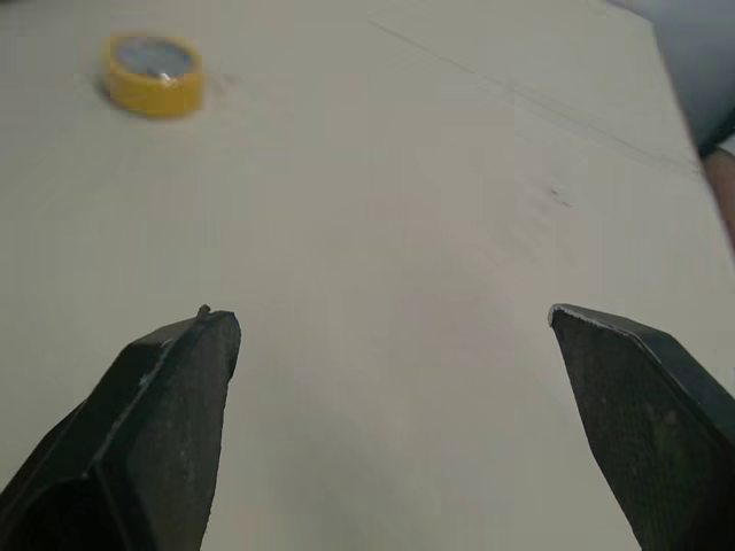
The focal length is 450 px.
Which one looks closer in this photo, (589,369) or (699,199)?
(589,369)

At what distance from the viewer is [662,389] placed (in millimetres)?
63

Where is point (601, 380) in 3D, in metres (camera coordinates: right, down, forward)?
(0.042, 0.018, 0.080)

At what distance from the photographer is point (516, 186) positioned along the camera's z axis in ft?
0.898

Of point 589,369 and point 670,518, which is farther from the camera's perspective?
point 589,369

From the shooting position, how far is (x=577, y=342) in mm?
89

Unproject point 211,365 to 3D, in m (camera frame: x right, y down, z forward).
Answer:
(-0.029, 0.016, 0.083)

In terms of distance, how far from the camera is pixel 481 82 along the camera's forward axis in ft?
1.165

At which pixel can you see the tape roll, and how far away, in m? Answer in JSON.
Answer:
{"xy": [156, 71], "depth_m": 0.226}

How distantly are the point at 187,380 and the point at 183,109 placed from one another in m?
0.198

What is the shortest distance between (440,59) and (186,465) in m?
0.367

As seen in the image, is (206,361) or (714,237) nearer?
(206,361)

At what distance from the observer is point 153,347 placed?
0.229ft

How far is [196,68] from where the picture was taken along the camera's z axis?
0.228 m

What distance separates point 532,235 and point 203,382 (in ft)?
0.696

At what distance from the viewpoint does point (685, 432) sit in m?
0.059

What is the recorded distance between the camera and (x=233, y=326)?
10.0 centimetres
